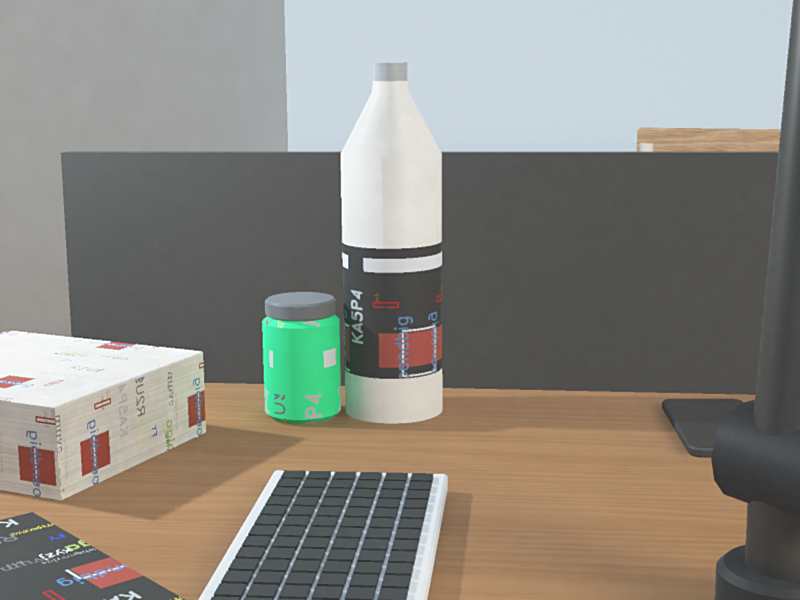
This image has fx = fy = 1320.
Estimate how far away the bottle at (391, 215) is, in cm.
114.0
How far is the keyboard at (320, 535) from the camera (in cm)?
86.0
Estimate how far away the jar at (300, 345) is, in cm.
116.0
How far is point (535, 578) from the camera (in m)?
0.818
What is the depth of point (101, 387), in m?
1.004
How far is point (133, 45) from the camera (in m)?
4.802
